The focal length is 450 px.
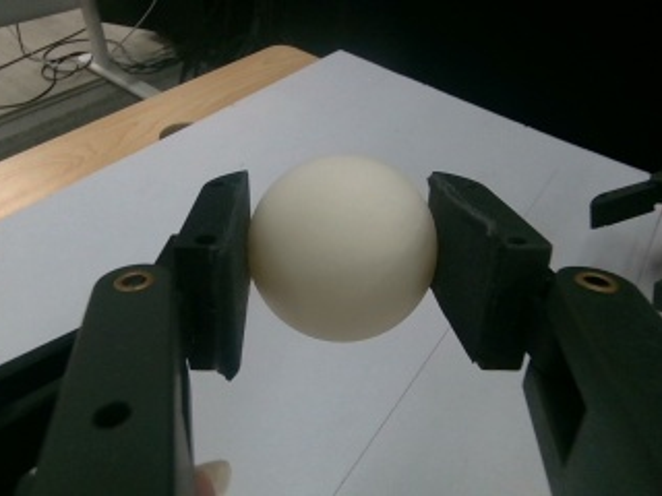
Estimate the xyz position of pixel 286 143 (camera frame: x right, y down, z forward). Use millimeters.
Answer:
(-44, -102, 437)

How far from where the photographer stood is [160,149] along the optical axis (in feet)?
1.334

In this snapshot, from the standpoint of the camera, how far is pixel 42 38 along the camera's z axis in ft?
7.090

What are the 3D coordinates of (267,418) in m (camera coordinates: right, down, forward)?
(-0.034, 0.093, 0.243)

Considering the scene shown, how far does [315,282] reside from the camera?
9.7cm

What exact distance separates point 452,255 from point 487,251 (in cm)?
1.5

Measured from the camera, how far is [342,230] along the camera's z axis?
9.8 centimetres

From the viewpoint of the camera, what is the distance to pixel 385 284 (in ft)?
0.321

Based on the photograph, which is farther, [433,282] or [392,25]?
[392,25]

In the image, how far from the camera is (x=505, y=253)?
0.265 feet

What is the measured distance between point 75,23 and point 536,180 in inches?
106.72

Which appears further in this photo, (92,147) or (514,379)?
(92,147)

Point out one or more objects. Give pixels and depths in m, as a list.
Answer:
- cream ping-pong ball (342, 249): 0.096 m

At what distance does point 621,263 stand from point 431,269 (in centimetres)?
33.2

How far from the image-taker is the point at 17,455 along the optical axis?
0.062 m

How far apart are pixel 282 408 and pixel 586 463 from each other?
8.07 inches

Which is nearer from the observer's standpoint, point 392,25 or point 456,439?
point 456,439

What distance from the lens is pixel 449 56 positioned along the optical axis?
4.016 feet
